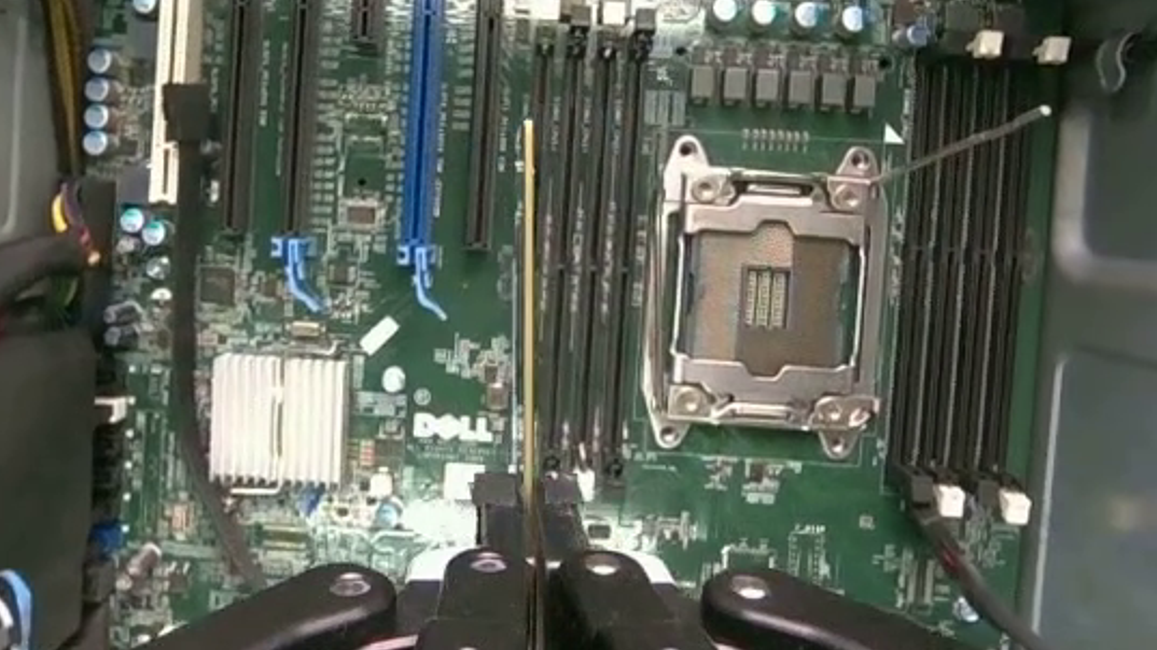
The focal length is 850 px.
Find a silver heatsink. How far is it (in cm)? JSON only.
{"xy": [276, 416], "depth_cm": 27.7}
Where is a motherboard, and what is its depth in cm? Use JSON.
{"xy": [369, 160], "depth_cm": 28.2}
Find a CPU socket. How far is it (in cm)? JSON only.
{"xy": [763, 287], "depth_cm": 27.6}
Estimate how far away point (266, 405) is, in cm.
27.7
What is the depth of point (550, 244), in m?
0.279
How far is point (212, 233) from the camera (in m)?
0.285
